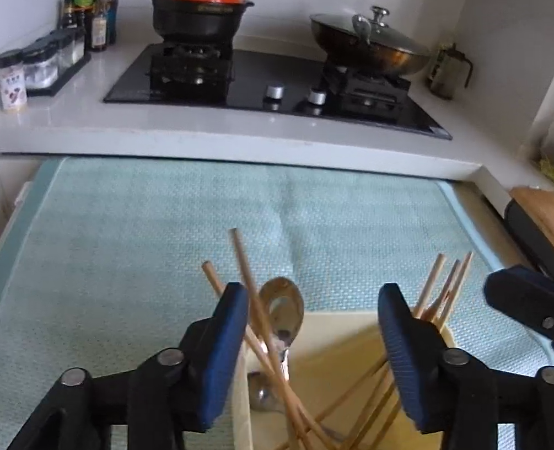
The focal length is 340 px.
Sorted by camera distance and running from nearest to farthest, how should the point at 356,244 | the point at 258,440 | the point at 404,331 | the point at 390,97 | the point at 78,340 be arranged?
1. the point at 404,331
2. the point at 258,440
3. the point at 78,340
4. the point at 356,244
5. the point at 390,97

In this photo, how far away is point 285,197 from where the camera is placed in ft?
1.711

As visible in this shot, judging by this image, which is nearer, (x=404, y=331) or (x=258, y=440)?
(x=404, y=331)

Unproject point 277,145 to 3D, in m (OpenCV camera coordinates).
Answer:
(-0.001, -0.130, 0.547)

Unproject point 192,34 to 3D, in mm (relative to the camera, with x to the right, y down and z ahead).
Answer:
(-187, -395, 622)

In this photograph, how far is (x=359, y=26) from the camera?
0.457 metres

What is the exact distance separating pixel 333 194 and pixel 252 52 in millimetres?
603

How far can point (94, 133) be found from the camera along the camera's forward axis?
479 millimetres

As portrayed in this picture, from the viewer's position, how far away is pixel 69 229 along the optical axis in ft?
1.294

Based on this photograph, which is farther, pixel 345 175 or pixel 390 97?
pixel 390 97

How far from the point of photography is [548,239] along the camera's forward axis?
462 mm

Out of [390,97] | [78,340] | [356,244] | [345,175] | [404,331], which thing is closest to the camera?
[404,331]

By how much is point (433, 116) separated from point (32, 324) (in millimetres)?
938

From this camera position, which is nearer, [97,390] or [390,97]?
[97,390]

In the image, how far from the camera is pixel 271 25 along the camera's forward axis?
911mm

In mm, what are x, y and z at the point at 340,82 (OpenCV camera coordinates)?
(148, -337, 751)

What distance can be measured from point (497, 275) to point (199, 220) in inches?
15.07

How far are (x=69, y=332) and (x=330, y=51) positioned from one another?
2.410 ft

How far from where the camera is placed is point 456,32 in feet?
3.080

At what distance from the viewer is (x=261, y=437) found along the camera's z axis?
0.260 m

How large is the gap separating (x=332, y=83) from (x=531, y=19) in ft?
2.060

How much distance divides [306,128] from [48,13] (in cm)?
71.8

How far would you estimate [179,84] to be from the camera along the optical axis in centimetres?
63.2
